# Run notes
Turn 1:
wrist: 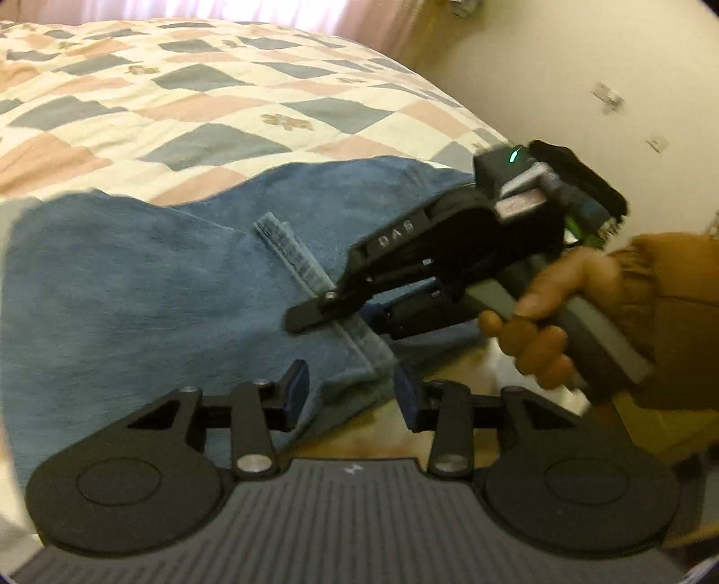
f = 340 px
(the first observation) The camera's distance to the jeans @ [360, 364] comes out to 8.3 inches.
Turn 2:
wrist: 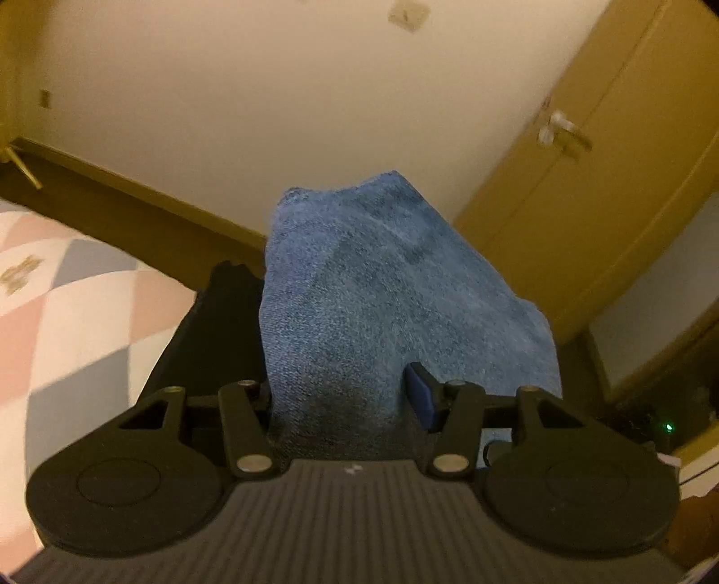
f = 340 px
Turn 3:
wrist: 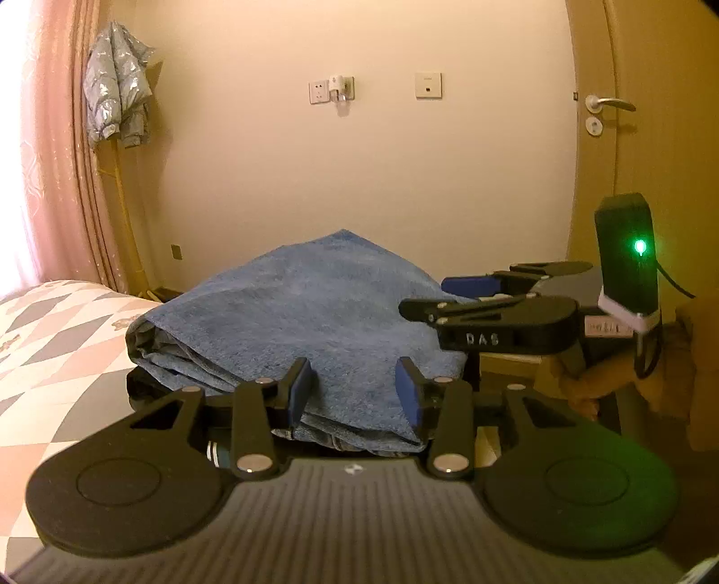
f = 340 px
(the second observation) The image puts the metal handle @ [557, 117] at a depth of 29.1 inches.
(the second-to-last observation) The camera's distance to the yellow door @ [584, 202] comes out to 34.6 inches.
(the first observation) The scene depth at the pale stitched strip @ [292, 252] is 9.6 inches.
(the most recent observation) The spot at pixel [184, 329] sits 7.6 inches from the camera.
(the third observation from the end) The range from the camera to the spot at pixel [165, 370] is 6.7 inches.
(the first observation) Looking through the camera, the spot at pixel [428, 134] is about 24.4 inches away.
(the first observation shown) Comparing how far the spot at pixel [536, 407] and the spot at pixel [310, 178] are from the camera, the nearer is the spot at pixel [536, 407].
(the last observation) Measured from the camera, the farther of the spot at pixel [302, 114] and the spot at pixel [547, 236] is the spot at pixel [302, 114].
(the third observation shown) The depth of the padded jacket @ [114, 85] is 39.9 inches.
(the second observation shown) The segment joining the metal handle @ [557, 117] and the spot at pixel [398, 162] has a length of 20.9 inches.
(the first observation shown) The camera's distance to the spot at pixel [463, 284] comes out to 7.4 inches.
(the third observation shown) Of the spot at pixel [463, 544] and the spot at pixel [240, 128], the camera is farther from the spot at pixel [240, 128].
